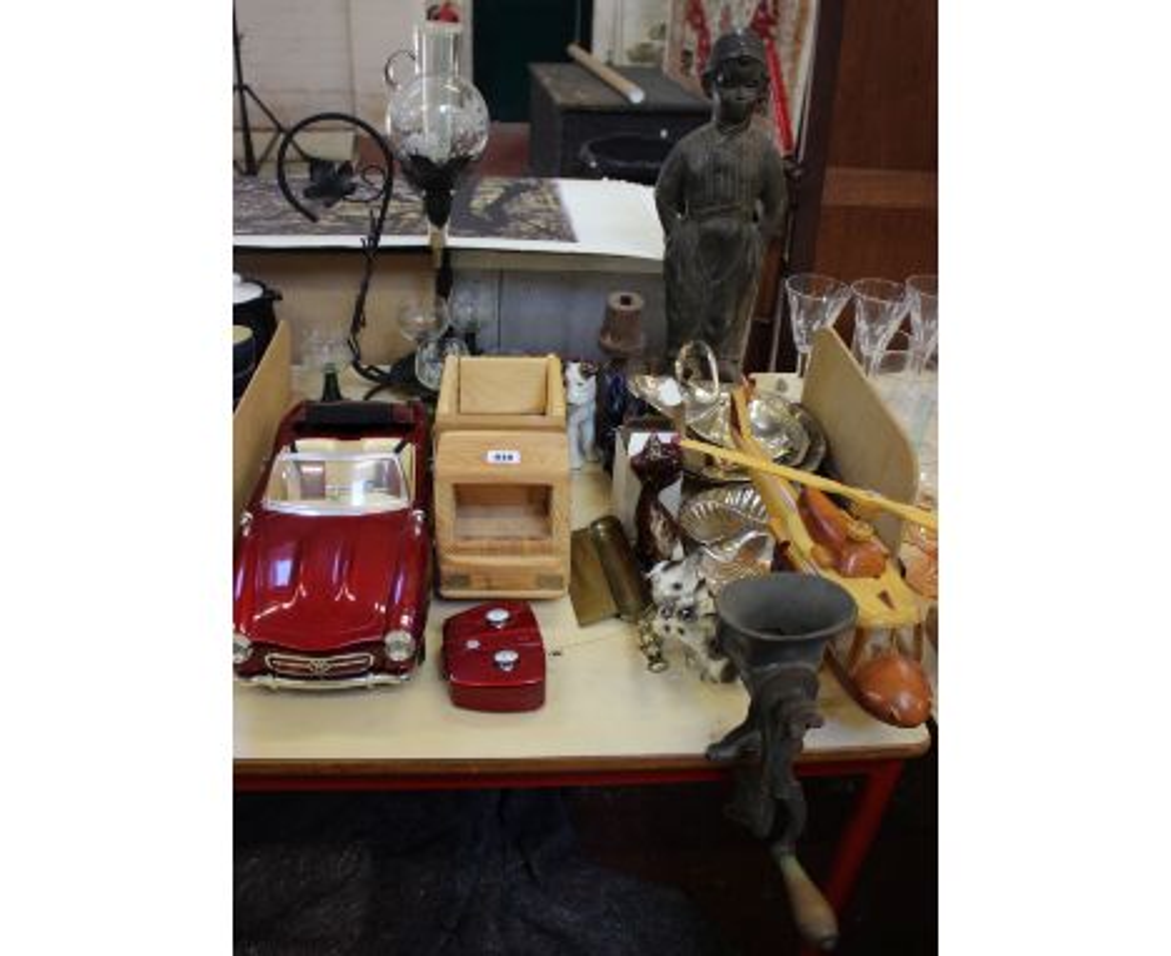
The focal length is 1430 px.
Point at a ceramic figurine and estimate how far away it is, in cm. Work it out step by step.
Pixel: (721, 206)
Edge pixels: (721, 371), (741, 31)
Size in the image = sqrt((741 - 721)^2 + (371 - 31)^2) = 341 px
Real size: about 47.0 cm
Depth = focal length * real size / size in the image = 1430 * 47.0 / 341 = 197.1 cm
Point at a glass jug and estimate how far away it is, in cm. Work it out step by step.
Pixel: (434, 118)
Edge pixels: (431, 23), (439, 228)
Size in the image = sqrt((439 - 431)^2 + (228 - 23)^2) = 205 px
Real size: about 29.1 cm
Depth = focal length * real size / size in the image = 1430 * 29.1 / 205 = 203.0 cm
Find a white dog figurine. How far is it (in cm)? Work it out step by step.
Pixel: (689, 616)
Edge pixels: (664, 561), (716, 681)
Size in the image = sqrt((716 - 664)^2 + (681 - 561)^2) = 131 px
Real size: about 14.8 cm
Depth = focal length * real size / size in the image = 1430 * 14.8 / 131 = 161.6 cm
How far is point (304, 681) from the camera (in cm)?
157.3
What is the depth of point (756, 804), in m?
1.534
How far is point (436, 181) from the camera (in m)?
2.053
